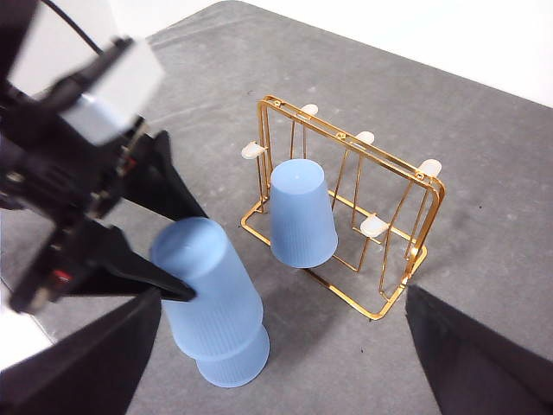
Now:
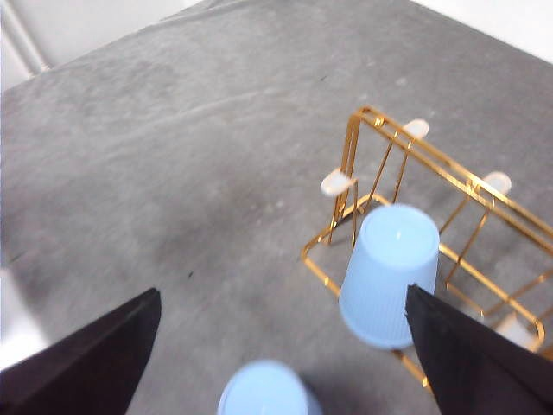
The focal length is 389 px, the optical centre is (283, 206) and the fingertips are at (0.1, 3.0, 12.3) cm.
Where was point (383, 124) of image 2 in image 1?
[281, 105]
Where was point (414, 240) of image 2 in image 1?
[306, 176]
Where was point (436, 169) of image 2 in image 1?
[319, 129]
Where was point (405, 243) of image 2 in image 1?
[301, 179]
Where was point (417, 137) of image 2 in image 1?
[310, 114]
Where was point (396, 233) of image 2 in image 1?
[295, 175]
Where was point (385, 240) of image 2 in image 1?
[288, 180]
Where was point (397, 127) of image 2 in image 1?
[295, 108]
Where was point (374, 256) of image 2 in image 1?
[280, 189]
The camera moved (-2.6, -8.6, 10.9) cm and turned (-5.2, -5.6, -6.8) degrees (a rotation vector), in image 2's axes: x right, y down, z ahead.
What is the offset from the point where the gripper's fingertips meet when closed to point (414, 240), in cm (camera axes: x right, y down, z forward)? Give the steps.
Match in image 1: (306, 176)
Lens distortion: small
Without the rotation = (306, 176) rotated by (5.2, 5.6, 6.8) degrees = (351, 145)
Parallax in y = 145 − 240 = -95 px
Pixels from centre = 145 − 206 = -61 px
Depth = (focal length × move down − pixels from centre × move ahead) / parallax = (389 × (-8.6) − (-61) × 10.9) / (-95) = (-3345.4 − (-664.9)) / (-95) = -2680.5 / (-95) = 28.2 cm
Right of the camera = (x − centre x) × depth / focal length = (414 − 283) × 28.2 / 389 = 9.5 cm
Down from the camera = (y − centre y) × depth / focal length = (240 − 206) × 28.2 / 389 = 2.5 cm
From the fingertips = (right, down, depth) − fingertips = (9.5, 2.5, 28.2) − (0.1, 3.0, 12.3) = (9.4, -0.5, 15.9) cm
Would closing now pinch that exact spot? no
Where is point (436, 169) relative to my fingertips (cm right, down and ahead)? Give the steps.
Match in image 1: (319, 129)
Lens distortion: small
Without the rotation = (319, 129) rotated by (5.2, 5.6, 6.8) degrees = (370, 97)
Parallax in y = 97 − 169 = -72 px
Pixels from centre = 97 − 206 = -109 px
Depth = (focal length × move down − pixels from centre × move ahead) / parallax = (389 × (-8.6) − (-109) × 10.9) / (-72) = (-3345.4 − (-1188.1)) / (-72) = -2157.3 / (-72) = 30.0 cm
Right of the camera = (x − centre x) × depth / focal length = (436 − 283) × 30.0 / 389 = 11.8 cm
Down from the camera = (y − centre y) × depth / focal length = (169 − 206) × 30.0 / 389 = -2.9 cm
From the fingertips = (right, down, depth) − fingertips = (11.8, -2.9, 30.0) − (0.1, 3.0, 12.3) = (11.7, -5.9, 17.7) cm
Would closing now pinch that exact spot? no
